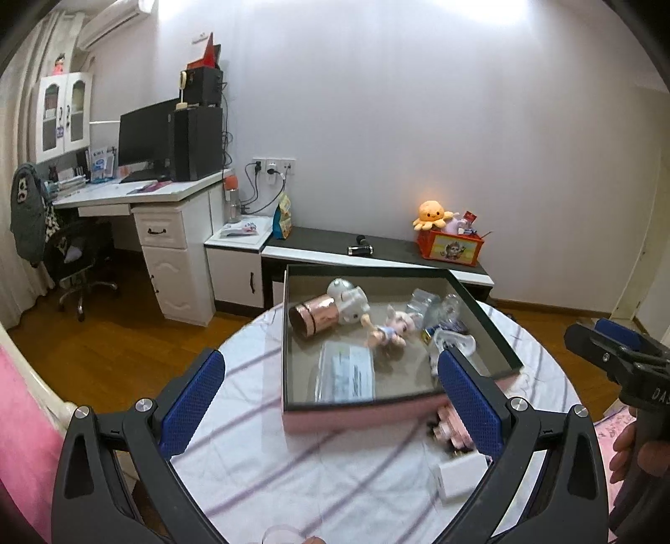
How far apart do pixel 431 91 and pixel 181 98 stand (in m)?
1.252

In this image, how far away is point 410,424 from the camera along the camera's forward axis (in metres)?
0.237

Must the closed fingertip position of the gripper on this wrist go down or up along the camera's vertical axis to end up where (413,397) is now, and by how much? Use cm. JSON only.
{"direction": "down", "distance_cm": 7.9}

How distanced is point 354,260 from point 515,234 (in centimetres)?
112.5

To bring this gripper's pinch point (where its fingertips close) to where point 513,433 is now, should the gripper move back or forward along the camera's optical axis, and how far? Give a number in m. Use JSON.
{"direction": "back", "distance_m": 0.082}

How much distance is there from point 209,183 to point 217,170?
0.158 meters

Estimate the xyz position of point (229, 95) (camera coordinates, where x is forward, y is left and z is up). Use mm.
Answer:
(1101, 552, 1000)

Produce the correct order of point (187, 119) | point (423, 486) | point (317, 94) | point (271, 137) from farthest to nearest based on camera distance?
1. point (271, 137)
2. point (317, 94)
3. point (187, 119)
4. point (423, 486)

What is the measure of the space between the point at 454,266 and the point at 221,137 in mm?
1417

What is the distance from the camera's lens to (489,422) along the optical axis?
0.197 ft

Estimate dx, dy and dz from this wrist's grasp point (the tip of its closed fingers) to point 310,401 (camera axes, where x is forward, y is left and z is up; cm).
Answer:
(12.4, 1.9, -10.1)

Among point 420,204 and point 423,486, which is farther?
point 420,204

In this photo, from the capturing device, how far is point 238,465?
18.1cm

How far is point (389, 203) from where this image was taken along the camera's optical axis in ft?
4.475

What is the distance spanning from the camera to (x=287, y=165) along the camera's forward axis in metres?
1.304

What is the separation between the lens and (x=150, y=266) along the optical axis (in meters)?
1.069

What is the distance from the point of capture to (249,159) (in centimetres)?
130.3

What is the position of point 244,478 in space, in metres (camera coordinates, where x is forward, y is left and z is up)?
(0.171, 0.076, -0.183)

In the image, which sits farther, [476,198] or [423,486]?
[476,198]

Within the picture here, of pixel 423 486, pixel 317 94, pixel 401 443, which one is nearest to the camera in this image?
pixel 423 486

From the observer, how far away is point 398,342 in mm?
293

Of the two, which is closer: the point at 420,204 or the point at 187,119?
the point at 187,119

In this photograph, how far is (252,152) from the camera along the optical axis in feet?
4.202

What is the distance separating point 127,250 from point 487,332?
239.2 cm

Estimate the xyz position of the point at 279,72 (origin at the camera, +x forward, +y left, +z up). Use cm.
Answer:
(103.2, 26.0, 106.6)

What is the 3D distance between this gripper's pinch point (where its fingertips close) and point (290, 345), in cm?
20.6

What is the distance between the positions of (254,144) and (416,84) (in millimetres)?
931
